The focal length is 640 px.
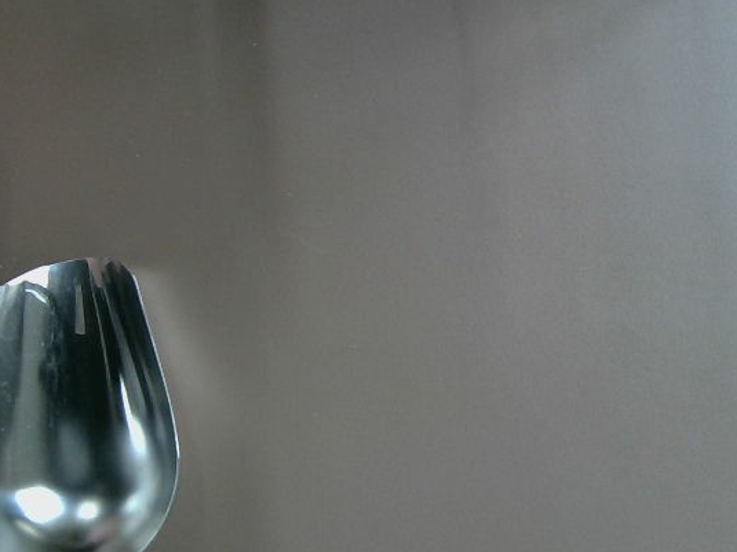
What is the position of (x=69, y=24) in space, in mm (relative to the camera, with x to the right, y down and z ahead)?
(-153, -129, 321)

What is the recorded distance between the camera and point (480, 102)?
32.8 centimetres

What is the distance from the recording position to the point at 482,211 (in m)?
0.33

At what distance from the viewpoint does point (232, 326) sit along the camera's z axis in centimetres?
32.5

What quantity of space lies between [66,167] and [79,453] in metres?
0.14

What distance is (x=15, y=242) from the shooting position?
0.32m

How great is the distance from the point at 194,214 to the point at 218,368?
0.08 m

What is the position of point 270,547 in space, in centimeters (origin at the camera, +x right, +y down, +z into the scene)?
(-4.9, 13.7, 32.6)

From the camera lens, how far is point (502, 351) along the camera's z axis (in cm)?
33.0

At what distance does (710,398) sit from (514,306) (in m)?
0.11

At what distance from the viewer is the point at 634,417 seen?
1.089 ft

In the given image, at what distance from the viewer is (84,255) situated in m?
0.32

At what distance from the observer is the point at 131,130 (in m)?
0.32

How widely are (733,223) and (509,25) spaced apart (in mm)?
157

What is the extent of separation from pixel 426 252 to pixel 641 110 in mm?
136

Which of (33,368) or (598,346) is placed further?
(598,346)

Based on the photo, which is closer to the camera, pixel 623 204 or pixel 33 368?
pixel 33 368

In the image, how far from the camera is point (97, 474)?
0.30 metres

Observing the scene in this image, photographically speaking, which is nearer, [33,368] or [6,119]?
[33,368]

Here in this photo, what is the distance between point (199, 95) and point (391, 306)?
146mm

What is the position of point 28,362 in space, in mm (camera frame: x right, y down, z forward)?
(-158, 40, 298)
